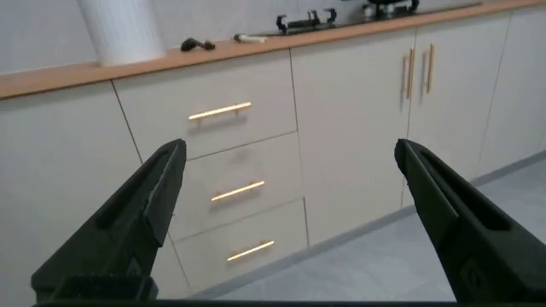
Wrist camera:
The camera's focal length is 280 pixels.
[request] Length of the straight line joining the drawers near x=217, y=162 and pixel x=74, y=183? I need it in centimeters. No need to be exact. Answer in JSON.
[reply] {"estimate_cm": 32}
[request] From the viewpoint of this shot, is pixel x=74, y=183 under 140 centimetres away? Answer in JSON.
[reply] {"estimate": true}
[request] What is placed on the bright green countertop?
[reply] The countertop is wood-toned brown, not green.
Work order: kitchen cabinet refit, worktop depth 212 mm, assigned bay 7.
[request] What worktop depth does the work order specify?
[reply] The work order specifies a worktop depth of 212 mm.
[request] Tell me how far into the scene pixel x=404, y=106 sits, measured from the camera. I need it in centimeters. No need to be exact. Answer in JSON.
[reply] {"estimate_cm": 91}
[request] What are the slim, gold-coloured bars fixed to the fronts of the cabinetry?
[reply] They are the handles of the drawers and cupboard doors.
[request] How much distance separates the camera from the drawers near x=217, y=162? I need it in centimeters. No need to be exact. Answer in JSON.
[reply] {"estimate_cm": 72}
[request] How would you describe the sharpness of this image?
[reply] Somewhat soft and slightly blurry.
